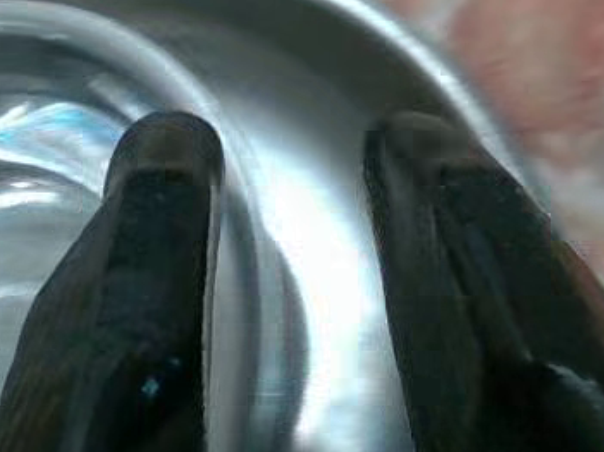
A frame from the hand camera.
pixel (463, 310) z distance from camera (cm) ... 6.5
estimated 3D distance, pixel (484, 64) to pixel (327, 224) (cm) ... 5.7
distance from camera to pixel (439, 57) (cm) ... 17.2
